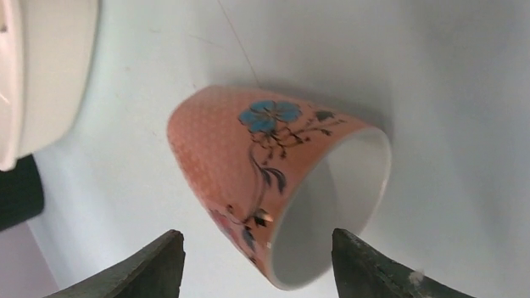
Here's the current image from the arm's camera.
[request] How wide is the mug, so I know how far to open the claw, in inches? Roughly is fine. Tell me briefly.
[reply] 3 in, roughly.
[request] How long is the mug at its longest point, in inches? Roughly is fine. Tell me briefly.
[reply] Roughly 4 in at its longest.
